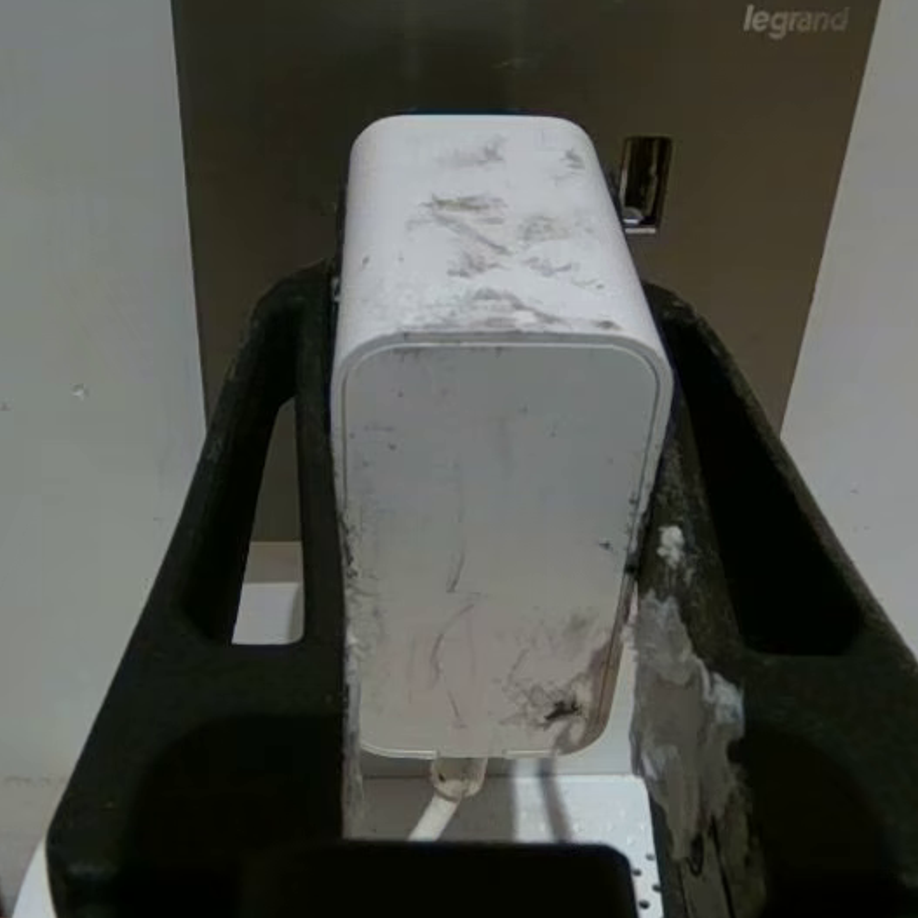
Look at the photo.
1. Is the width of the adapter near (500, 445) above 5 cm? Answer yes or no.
no
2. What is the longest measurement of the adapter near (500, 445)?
approximately 6.9 cm
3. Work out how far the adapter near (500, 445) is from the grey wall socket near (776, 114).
approximately 7.5 cm
